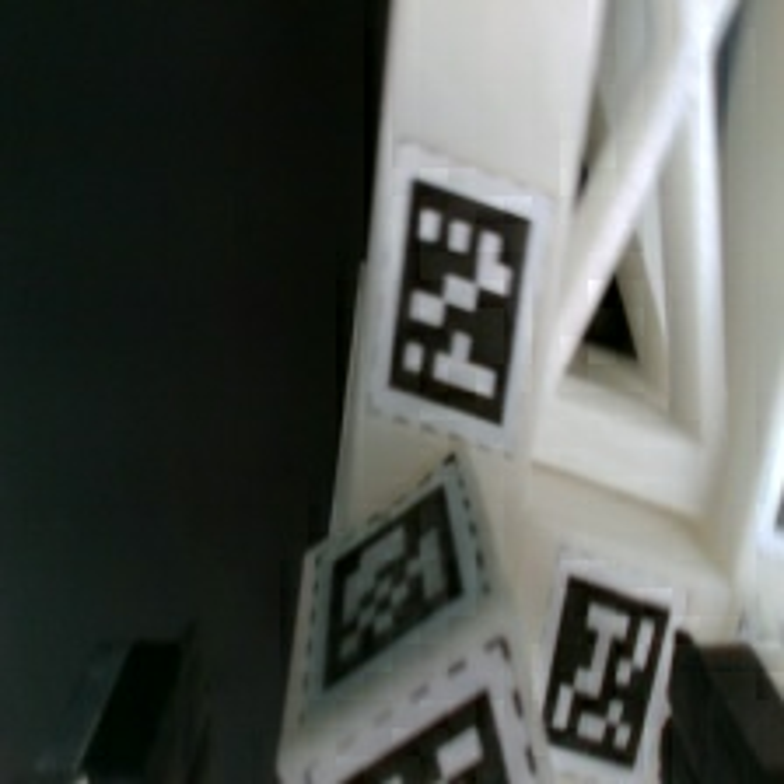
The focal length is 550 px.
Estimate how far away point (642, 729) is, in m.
0.105
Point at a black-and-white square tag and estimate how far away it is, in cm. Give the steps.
Location: (460, 246)
Edges: (378, 288), (531, 306)
Size in pixels = √((531 - 378)² + (306 - 288)²) = 154 px
Physical size ≈ 2.5 cm
Distance from the camera = focal length × physical size / size in pixels = 550 × 2.5 / 154 = 8.9 cm
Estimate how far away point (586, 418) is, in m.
0.101
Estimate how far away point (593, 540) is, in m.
0.098
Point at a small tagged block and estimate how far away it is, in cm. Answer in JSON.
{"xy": [411, 656], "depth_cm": 6.8}
